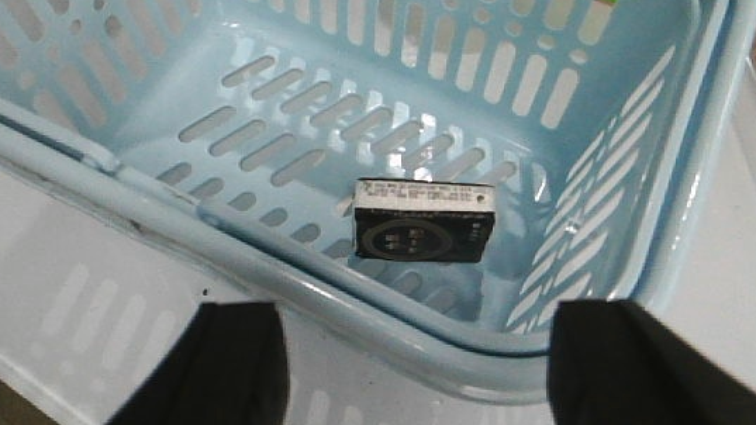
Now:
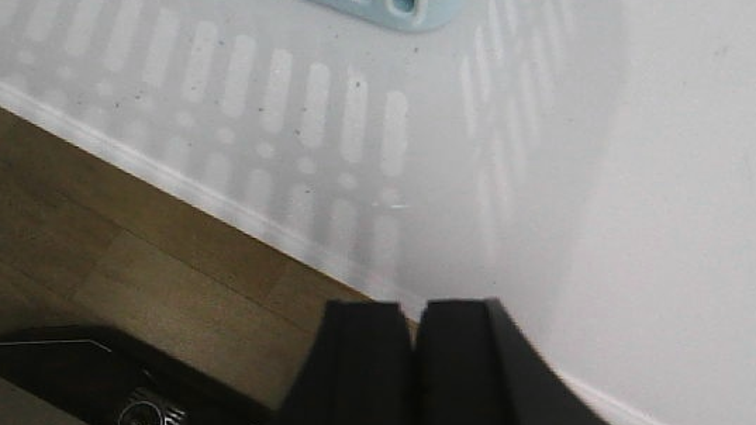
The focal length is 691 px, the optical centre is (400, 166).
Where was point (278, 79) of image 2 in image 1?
[314, 422]
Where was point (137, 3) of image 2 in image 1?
hidden
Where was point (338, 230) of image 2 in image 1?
out of view
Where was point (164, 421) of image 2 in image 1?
out of view
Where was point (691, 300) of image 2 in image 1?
out of view
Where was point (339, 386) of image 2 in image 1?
on the gripper
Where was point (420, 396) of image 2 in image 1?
on the gripper
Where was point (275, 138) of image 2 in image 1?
out of view
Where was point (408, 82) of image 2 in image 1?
out of view
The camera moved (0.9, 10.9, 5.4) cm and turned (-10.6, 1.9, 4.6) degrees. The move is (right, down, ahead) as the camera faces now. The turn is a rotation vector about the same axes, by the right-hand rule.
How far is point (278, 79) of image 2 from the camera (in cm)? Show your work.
Match in image 1: (314, 422)
Lens distortion: small
Corrected for the turn = (314, 422) rotated by (10.6, -1.9, -4.6) degrees = (310, 292)
Disparity in y = 292 - 79 = 213 px
Pixels from centre = 292 - 166 = 126 px
Depth = (focal length * move down - pixels from centre * move ahead) / disparity = (691 * 10.9 - 126 * 5.4) / 213 = (7531.9 - 680.4) / 213 = 6851.5 / 213 = 32.2 cm
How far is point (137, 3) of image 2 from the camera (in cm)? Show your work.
Match in image 1: hidden, so can't triangulate
Depth by eye ≈ 33.4 cm
